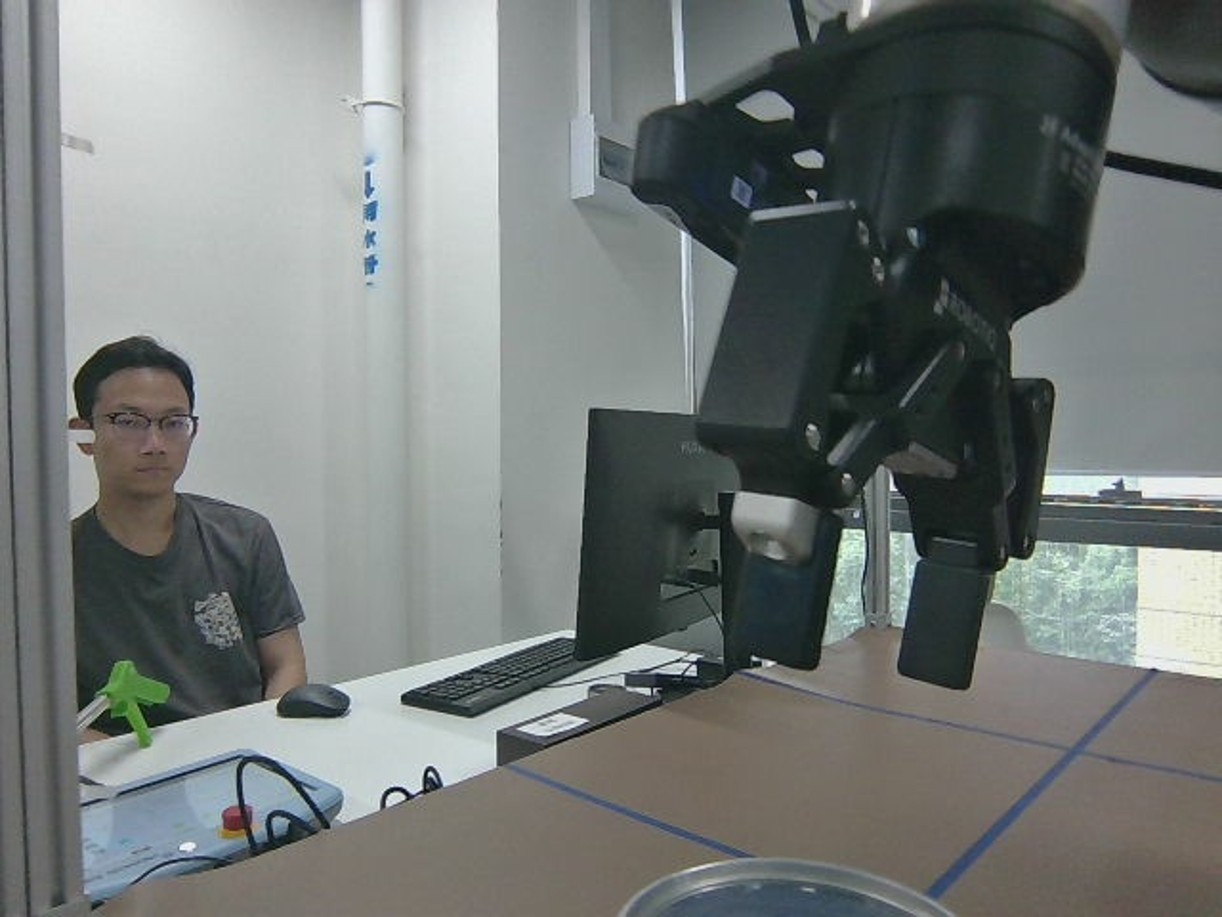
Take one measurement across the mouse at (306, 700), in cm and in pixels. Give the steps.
Real span ≈ 10.0 cm
Endpoints: (279, 700), (350, 700)
Span in the image = 350 - 279 = 71 px
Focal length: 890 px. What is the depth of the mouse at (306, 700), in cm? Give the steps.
Depth = focal length · real span / span in the image = 890 · 10.0 / 71 = 125.4 cm
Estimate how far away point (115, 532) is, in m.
1.493
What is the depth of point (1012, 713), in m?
0.983
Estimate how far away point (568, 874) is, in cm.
63.2
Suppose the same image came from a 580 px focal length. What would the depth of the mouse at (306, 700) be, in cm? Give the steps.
Depth = focal length · real span / span in the image = 580 · 10.0 / 71 = 81.7 cm
